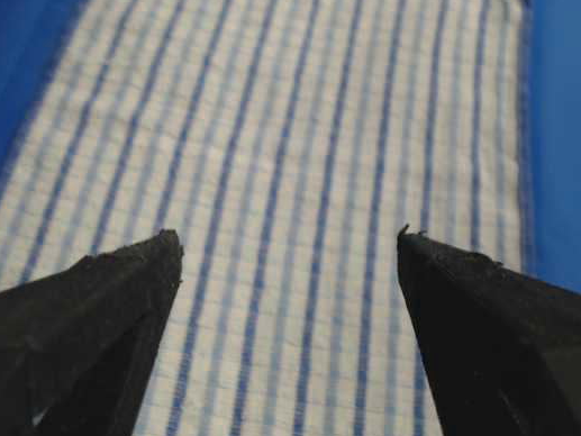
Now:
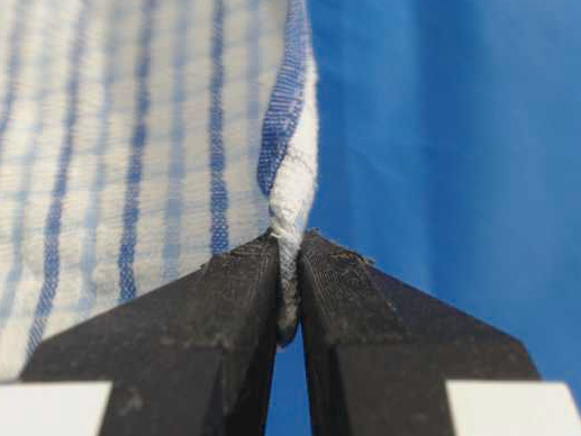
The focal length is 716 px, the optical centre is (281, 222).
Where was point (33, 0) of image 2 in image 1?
[221, 224]
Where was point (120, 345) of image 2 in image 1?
on the gripper
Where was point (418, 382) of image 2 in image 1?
on the gripper
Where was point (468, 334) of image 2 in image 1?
on the gripper
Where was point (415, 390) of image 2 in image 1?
on the gripper
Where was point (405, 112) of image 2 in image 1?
hidden
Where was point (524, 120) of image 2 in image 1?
out of view
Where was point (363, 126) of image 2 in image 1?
hidden
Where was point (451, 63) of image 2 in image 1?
hidden
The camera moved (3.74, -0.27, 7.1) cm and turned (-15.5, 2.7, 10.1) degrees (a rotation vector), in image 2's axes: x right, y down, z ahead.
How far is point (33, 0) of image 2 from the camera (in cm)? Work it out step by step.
Same point in image 1: (221, 224)
Lens distortion: small
With the camera's turn undone = (221, 224) rotated by (15.5, -2.7, -10.1) degrees = (168, 40)
Shift in x = 168 - 33 = 135 px
Pixels from centre = 168 - 281 = -113 px
Depth = (focal length * move right - pixels from centre * move ahead) / shift = (716 * 3.74 - (-113) * 7.1) / 135 = (2677.84 - (-802.3)) / 135 = 3480.14 / 135 = 25.8 cm
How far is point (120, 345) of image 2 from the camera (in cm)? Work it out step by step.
Same point in image 1: it moves with the camera, so can't triangulate
Estimated depth: about 8.9 cm
